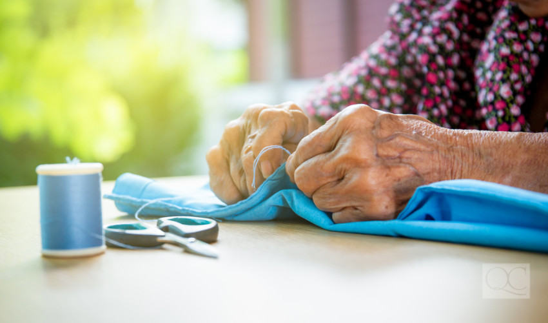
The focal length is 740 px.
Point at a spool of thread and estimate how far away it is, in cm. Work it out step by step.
Pixel: (71, 208)
Opposite edges: (67, 158), (73, 256)
Size in the image = √((73 − 67)² + (256 − 158)²) = 98 px
Actual size ≈ 6.0 cm
Depth = focal length × actual size / size in the image = 740 × 6.0 / 98 = 45.3 cm
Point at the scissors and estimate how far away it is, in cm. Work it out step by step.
Pixel: (167, 234)
Opposite edges: (104, 233), (216, 234)
Size in the image = √((216 − 104)² + (234 − 233)²) = 112 px
Actual size ≈ 7.3 cm
Depth = focal length × actual size / size in the image = 740 × 7.3 / 112 = 48.2 cm
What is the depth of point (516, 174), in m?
0.49
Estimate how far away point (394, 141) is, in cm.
51.1
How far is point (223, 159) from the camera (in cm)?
62.4
